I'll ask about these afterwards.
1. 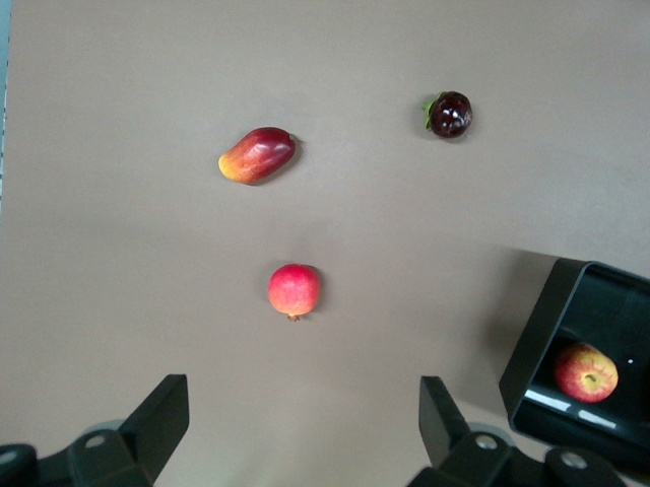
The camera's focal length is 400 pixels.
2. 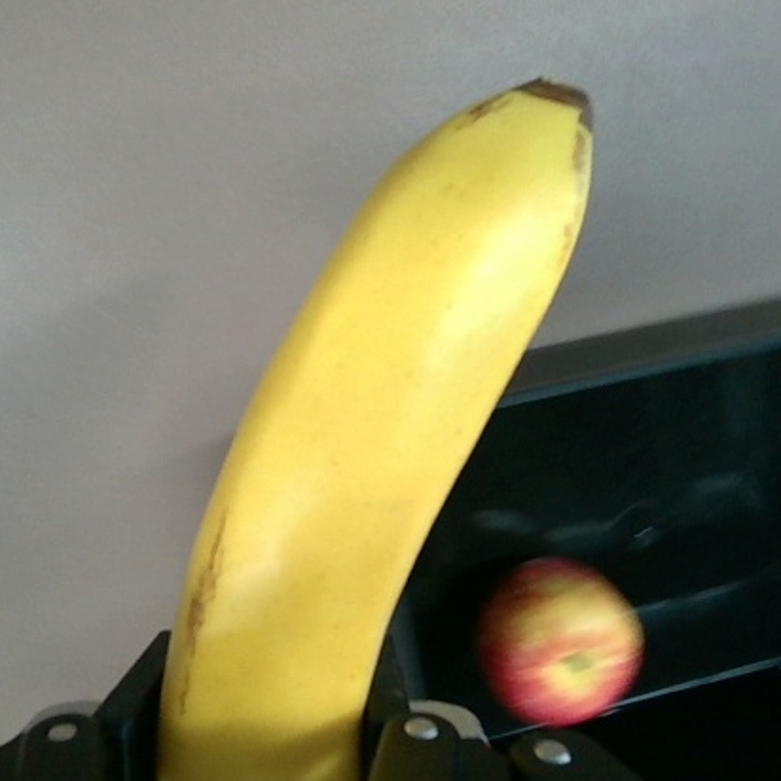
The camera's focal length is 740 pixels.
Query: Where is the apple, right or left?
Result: Right.
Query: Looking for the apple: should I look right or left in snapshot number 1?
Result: Right.
